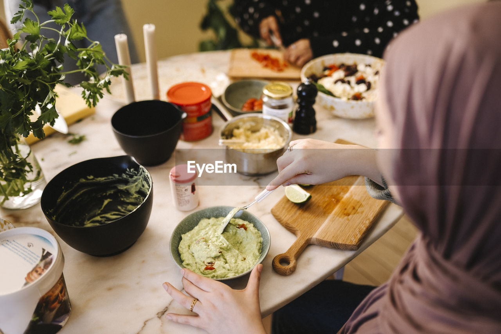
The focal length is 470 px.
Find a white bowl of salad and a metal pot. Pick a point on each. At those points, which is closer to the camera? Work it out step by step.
White bowl of salad: at (345, 83), depth ~ 122.5 cm
Metal pot: at (256, 158), depth ~ 97.6 cm
Comparison: 97.6 < 122.5
Answer: metal pot
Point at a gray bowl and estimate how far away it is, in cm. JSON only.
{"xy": [216, 213], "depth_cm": 87.1}
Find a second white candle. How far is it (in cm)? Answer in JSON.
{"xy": [152, 58], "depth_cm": 109.6}
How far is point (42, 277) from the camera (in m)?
0.655
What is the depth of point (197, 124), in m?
1.084
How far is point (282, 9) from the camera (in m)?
1.659
